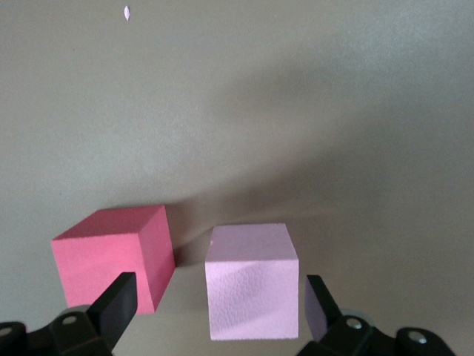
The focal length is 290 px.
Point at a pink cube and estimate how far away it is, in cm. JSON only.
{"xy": [252, 289], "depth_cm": 18.8}
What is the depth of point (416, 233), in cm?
24.1
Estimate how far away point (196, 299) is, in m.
0.260
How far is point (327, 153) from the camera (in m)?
0.228
